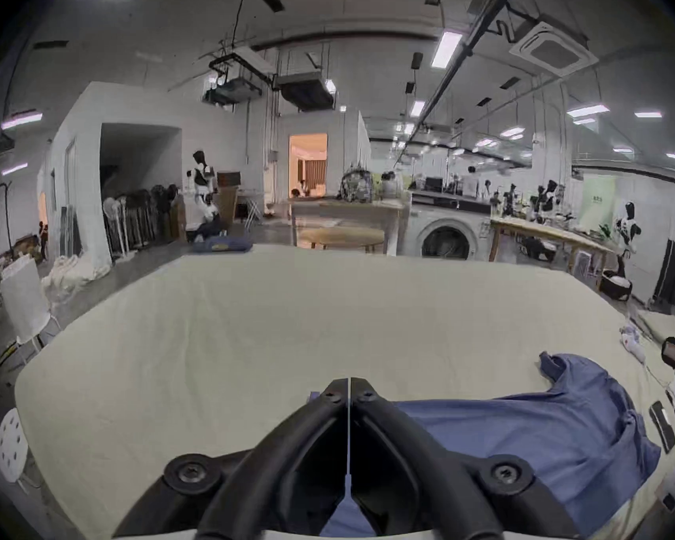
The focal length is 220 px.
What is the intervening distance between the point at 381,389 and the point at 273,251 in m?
0.77

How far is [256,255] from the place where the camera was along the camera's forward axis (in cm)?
88.3

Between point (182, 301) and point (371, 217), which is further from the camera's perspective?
point (371, 217)

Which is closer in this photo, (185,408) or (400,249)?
(185,408)

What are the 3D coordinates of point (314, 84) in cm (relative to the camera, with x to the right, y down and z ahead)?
(-56.1, -423.1, 400.7)

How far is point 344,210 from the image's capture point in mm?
1549

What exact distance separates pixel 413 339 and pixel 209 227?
3599mm

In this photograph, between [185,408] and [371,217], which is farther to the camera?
[371,217]

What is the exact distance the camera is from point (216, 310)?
489mm

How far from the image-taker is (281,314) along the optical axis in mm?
497

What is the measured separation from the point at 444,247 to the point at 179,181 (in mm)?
4969

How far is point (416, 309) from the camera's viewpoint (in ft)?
1.79

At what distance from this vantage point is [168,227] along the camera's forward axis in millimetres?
3668

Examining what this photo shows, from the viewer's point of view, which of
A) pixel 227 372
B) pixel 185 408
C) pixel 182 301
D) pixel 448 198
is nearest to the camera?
pixel 185 408

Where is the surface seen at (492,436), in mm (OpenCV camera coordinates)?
(220, 235, 210)

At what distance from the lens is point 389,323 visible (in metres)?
0.48

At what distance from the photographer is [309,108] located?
5248 mm

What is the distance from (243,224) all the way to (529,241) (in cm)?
588.8

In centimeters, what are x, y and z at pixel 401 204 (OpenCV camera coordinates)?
(43.7, -45.0, 146.6)

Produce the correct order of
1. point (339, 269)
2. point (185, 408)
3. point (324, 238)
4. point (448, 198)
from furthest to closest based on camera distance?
point (324, 238) > point (448, 198) > point (339, 269) > point (185, 408)

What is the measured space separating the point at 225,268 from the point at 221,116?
19.560 feet

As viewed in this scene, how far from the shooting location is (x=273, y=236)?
3810 mm

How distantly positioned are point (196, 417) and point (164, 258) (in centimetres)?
347.1
